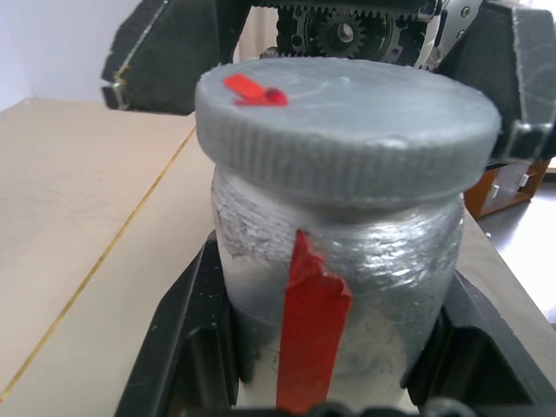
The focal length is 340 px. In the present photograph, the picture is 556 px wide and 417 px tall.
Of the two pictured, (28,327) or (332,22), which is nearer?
(332,22)

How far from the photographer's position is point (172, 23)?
2.56 inches

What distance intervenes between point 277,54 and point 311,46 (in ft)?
0.04

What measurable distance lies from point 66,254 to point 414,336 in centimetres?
33.7

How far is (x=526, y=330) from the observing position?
25.2 centimetres

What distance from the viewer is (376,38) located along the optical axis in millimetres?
104

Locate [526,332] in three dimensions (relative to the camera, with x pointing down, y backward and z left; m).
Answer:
(0.091, -0.252, -0.185)

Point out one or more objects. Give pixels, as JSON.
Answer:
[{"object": "jar", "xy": [335, 260]}]

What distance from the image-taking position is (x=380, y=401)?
6.6 cm

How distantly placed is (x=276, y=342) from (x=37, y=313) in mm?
278

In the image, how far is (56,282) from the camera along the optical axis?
286 millimetres

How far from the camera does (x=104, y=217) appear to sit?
360 millimetres

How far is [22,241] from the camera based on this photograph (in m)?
0.33

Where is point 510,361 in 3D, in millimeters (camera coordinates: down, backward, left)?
(25, -55, -38)

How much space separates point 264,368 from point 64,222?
0.36 meters

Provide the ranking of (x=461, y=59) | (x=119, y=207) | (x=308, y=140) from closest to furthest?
(x=308, y=140) → (x=461, y=59) → (x=119, y=207)

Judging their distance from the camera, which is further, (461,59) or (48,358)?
(48,358)

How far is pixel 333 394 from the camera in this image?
63 mm
